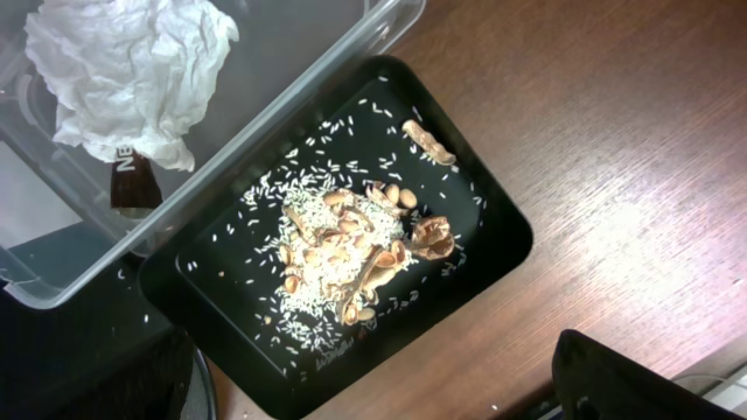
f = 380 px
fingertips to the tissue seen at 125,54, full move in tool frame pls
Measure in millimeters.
left: 157 millimeters / up: 61 millimeters / forward: 185 millimeters
